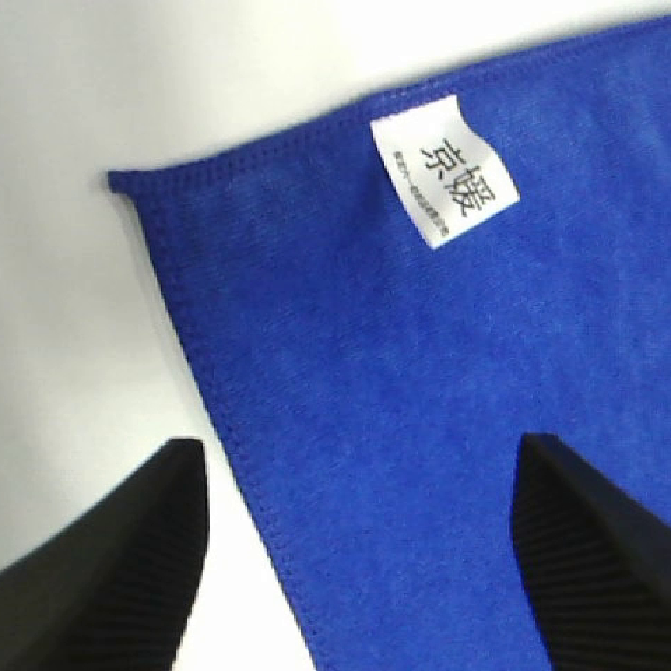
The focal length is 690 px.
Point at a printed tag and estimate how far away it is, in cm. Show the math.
Pixel: (446, 175)
Edges: (411, 110), (476, 224)
Size in pixels = √((476 − 411)² + (224 − 110)²) = 131 px
Physical size ≈ 3.3 cm
Depth = focal length × physical size ÷ size in pixels = 690 × 3.3 ÷ 131 = 17.4 cm
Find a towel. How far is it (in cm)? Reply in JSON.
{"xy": [516, 364], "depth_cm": 20.4}
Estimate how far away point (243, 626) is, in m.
0.183
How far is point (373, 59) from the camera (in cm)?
16.7
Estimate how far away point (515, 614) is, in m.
0.224
